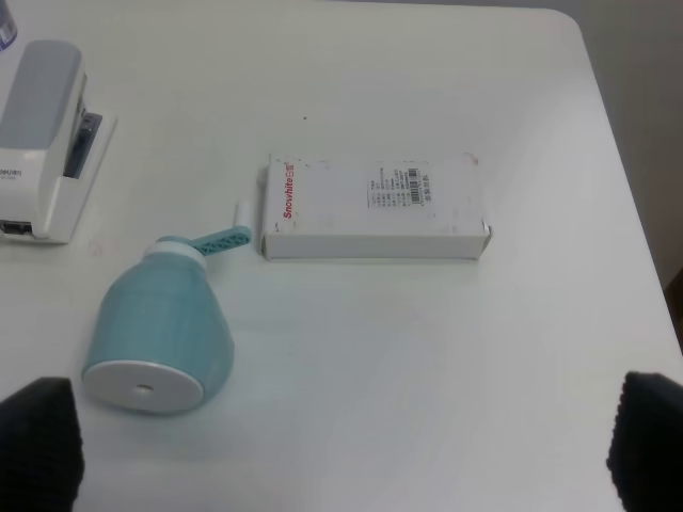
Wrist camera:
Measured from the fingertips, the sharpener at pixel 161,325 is 22.0 centimetres away.
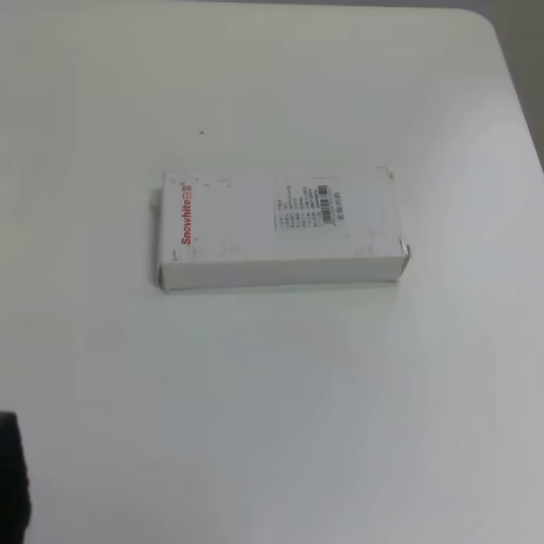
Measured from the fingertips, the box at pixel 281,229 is 33.2 centimetres away.
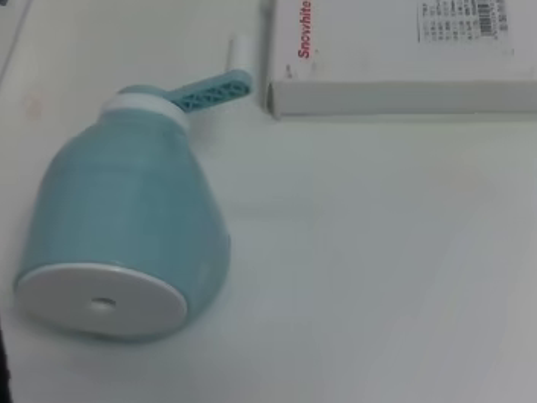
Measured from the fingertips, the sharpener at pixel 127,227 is 21.7 centimetres away.
